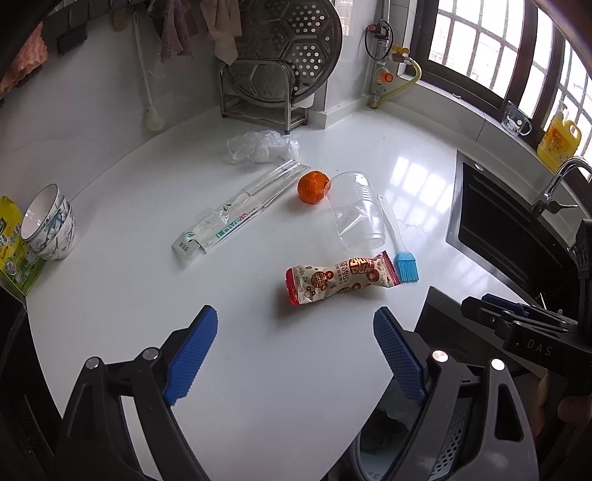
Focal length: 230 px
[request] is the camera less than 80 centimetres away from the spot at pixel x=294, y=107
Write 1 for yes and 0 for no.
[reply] 1
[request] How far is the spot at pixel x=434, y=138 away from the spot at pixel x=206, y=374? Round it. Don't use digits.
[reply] seventy-seven centimetres
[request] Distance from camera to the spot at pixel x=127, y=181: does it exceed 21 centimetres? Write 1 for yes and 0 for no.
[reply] 1
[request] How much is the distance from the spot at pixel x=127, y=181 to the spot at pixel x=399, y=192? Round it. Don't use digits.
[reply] fifty-three centimetres
